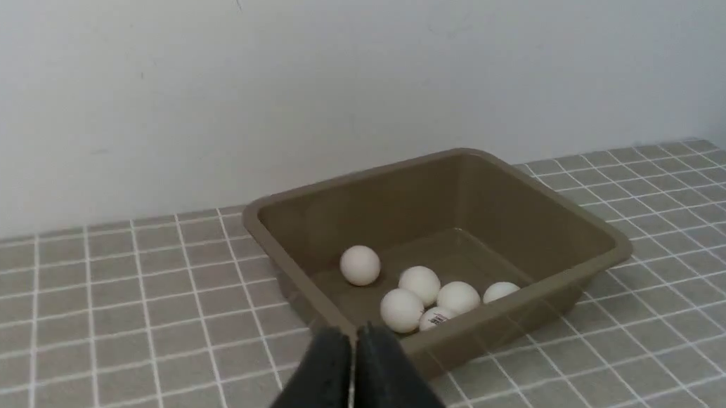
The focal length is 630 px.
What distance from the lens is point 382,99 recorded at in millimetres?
752

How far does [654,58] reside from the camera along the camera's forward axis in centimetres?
90.4

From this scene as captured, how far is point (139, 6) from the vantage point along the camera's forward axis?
58.1 cm

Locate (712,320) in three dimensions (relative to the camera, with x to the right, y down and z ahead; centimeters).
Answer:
(35.7, 11.9, 66.2)

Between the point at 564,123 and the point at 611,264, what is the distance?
38.2 cm

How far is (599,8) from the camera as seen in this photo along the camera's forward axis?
0.814 m

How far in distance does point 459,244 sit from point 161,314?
336 millimetres

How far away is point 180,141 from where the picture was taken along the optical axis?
0.669 metres

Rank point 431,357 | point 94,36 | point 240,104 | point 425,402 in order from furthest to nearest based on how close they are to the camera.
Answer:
point 240,104
point 94,36
point 431,357
point 425,402

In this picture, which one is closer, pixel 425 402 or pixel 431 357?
pixel 425 402

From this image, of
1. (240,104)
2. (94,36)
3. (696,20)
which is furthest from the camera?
(696,20)

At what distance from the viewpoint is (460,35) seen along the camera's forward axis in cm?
75.1

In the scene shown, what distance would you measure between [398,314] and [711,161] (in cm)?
70.2

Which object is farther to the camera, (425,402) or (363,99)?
(363,99)

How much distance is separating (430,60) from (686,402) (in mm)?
440

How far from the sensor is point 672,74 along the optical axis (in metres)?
0.936

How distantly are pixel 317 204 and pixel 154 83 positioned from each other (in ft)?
0.661

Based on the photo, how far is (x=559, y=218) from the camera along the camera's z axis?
25.11 inches

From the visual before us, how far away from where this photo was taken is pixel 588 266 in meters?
0.552

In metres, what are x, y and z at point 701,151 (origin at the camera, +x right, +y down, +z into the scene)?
(0.543, -0.085, 1.047)

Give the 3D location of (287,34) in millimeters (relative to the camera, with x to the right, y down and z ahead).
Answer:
(-78, -176, 656)

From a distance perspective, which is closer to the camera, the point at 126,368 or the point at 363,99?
the point at 126,368

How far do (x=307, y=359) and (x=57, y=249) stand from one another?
2.011 feet
